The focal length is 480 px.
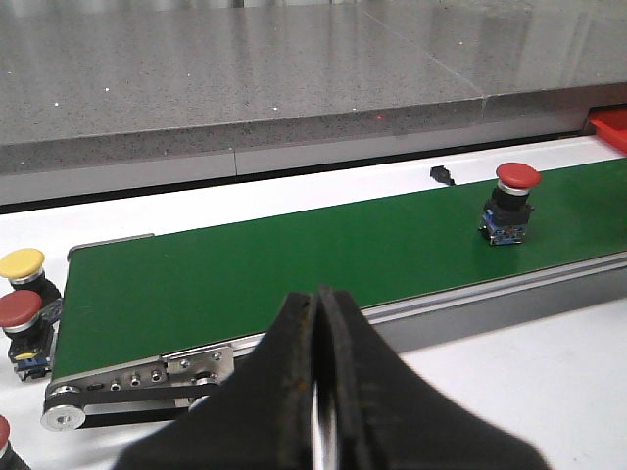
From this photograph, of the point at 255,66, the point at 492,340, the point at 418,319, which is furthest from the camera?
the point at 255,66

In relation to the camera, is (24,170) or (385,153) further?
(385,153)

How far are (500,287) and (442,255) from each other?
0.189 ft

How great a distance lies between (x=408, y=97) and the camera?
69.9 centimetres

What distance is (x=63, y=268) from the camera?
0.540 m

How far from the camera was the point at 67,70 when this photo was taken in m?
0.777

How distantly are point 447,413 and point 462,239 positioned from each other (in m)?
0.429

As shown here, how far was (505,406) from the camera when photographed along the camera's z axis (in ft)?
1.337

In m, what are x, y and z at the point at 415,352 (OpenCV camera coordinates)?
(0.095, 0.130, 0.452)

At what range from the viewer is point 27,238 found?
580 mm

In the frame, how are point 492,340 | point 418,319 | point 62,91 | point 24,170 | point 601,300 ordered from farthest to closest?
point 62,91, point 24,170, point 601,300, point 492,340, point 418,319

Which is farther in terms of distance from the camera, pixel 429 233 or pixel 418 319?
pixel 429 233

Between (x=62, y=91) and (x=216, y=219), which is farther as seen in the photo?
(x=62, y=91)

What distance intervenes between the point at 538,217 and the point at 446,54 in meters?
0.460

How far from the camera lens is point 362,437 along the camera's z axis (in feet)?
0.210

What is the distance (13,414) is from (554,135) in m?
0.817

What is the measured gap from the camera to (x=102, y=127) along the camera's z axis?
0.608m

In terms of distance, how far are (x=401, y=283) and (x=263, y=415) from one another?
0.373 m

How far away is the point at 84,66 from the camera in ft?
2.610

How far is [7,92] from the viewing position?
698 millimetres

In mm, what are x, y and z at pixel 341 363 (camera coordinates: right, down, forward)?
(5, 26, 83)

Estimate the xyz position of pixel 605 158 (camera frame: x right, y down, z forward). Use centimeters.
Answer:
(45.2, -8.6, 75.2)
